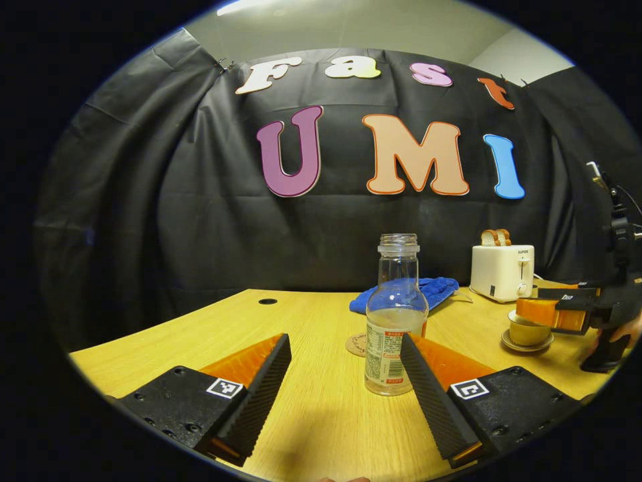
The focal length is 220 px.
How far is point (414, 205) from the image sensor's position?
555mm

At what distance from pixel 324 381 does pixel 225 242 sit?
0.573 metres

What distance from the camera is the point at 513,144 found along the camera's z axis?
1.588 ft

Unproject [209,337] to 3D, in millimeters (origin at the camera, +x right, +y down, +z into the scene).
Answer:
(-206, 190, 311)

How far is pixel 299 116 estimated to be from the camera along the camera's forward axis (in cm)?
58.8

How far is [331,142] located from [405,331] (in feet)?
1.966

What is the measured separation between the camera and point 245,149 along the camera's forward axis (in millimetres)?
632

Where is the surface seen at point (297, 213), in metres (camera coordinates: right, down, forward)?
(-0.070, -0.092, 0.616)

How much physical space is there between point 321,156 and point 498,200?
59.5cm

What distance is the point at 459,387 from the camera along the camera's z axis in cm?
5.4

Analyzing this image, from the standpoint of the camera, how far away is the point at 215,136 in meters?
0.610

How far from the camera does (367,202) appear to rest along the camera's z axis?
578 millimetres

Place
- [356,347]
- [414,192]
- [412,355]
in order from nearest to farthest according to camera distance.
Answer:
[412,355]
[356,347]
[414,192]

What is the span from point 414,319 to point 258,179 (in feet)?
2.051

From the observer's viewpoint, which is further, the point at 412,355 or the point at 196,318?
the point at 196,318

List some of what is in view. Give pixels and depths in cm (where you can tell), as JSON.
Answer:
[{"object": "uncapped bottle", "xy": [394, 321], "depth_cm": 15.4}, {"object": "table", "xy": [321, 415]}]

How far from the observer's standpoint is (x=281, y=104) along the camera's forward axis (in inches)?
24.05

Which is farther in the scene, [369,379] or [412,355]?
[369,379]
